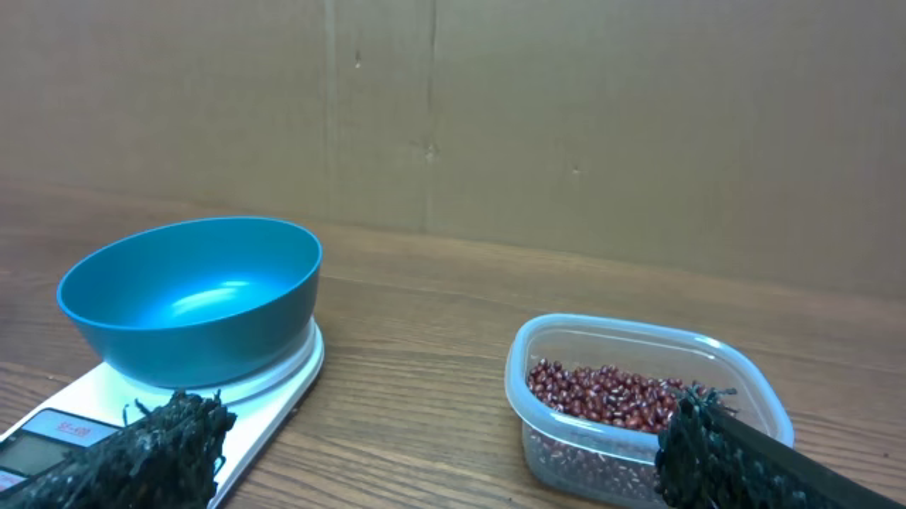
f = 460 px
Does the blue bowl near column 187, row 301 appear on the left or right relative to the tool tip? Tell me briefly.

I'd say left.

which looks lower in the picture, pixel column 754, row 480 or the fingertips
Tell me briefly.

Pixel column 754, row 480 is lower in the picture.

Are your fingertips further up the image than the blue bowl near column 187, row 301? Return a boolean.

False.

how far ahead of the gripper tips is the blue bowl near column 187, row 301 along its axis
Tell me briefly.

Still 0.258 meters.

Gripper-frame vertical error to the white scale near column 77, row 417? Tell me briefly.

You'd move 0.150 meters down.

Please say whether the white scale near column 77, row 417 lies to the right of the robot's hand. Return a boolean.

False

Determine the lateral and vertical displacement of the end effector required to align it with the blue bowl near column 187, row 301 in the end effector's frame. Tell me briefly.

Shift 0.221 meters left and 0.126 meters down.

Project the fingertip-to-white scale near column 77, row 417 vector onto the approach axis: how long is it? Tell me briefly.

Still 0.151 meters.

